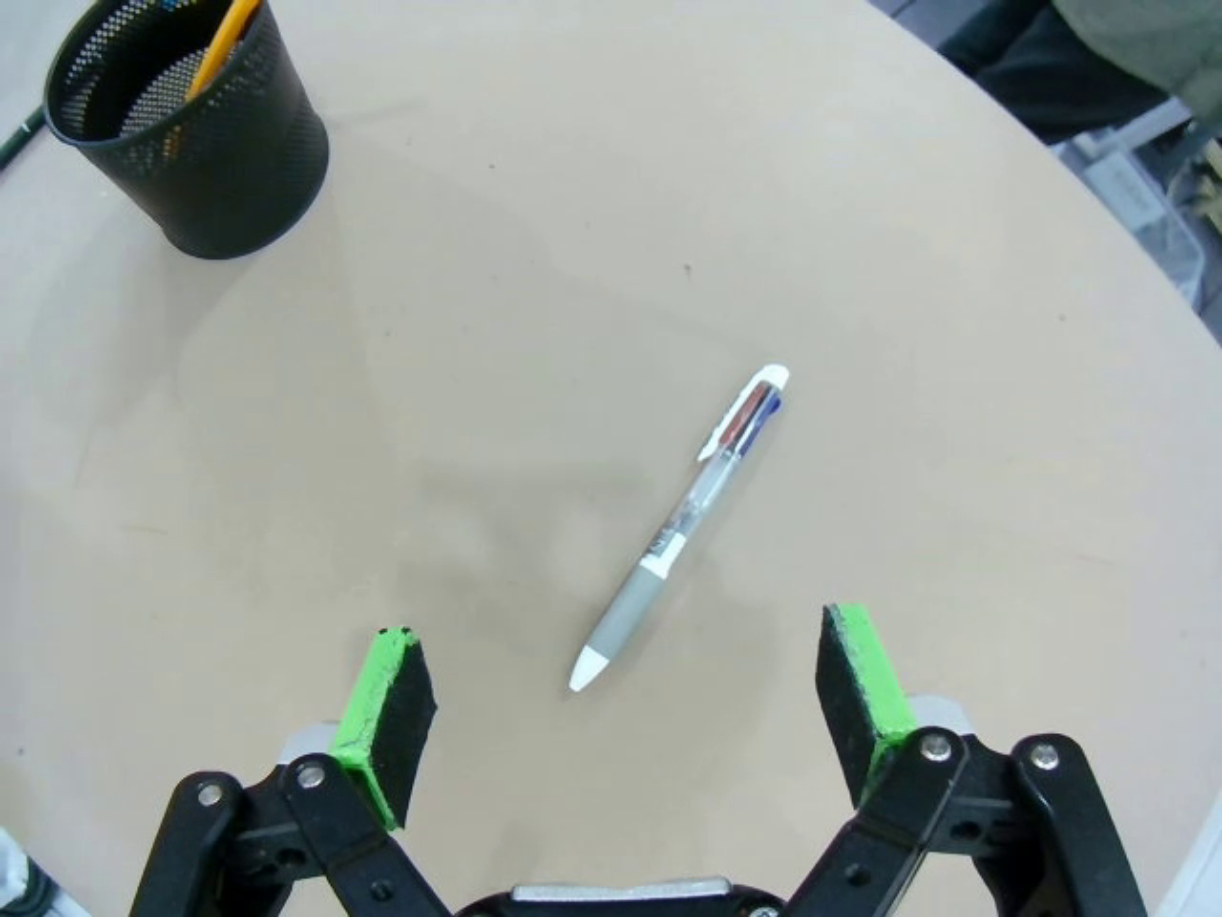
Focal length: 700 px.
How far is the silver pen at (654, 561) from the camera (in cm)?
25.8
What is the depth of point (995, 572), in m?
0.27
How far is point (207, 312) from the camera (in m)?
0.23
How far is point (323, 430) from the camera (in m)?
0.24
